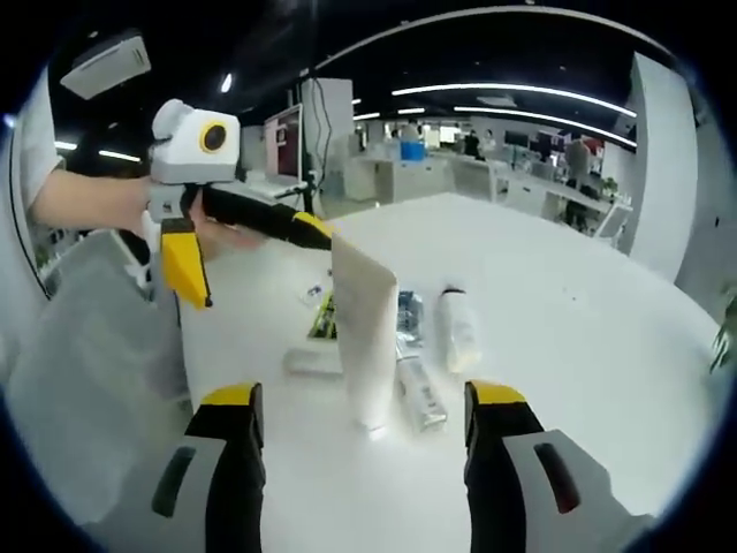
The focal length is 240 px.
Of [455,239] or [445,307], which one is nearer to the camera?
[445,307]

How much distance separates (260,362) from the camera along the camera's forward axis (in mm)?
286

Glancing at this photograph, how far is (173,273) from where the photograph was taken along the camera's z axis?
0.114 metres

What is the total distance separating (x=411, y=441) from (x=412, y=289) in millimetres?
263

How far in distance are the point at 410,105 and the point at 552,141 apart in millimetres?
3045

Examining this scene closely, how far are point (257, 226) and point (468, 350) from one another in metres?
0.248

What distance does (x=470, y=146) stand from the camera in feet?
14.281

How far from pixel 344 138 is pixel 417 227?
3812 mm

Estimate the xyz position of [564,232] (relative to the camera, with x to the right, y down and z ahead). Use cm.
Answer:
(74.9, -17.2, 67.2)

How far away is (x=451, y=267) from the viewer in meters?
0.474

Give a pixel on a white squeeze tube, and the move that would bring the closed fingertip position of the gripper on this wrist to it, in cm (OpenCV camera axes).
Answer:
[366, 328], offset (-1.0, -2.9, -0.4)

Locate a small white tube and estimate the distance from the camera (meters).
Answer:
[313,360], 0.256 meters

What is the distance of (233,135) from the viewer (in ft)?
0.542

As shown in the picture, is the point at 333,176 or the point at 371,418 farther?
the point at 333,176

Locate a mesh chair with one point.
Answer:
[91,370]

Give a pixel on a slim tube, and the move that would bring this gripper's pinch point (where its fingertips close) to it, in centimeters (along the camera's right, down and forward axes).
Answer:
(420, 392), offset (4.3, 5.4, 8.5)

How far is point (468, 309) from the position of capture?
11.88 inches

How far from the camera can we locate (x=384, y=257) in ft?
1.718

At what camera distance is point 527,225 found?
0.716 m

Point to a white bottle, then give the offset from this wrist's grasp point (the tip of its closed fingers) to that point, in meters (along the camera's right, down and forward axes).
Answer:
[460,328], offset (0.102, 0.005, 0.142)

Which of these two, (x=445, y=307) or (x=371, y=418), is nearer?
(x=371, y=418)

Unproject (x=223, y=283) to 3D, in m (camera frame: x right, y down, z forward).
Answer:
(-0.299, 0.012, 0.462)
